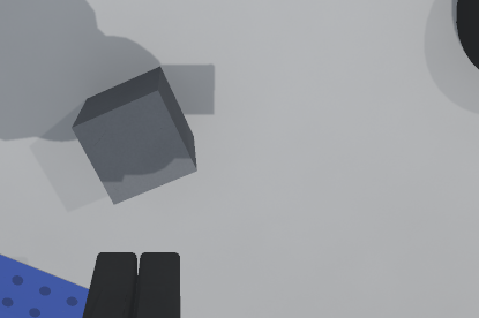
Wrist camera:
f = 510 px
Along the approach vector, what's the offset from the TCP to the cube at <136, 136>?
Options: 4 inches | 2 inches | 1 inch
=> 2 inches
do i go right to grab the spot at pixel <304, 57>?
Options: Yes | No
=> Yes
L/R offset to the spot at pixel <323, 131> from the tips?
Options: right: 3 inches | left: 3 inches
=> right: 3 inches
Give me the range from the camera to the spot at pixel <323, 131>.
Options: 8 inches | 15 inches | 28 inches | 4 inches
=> 8 inches
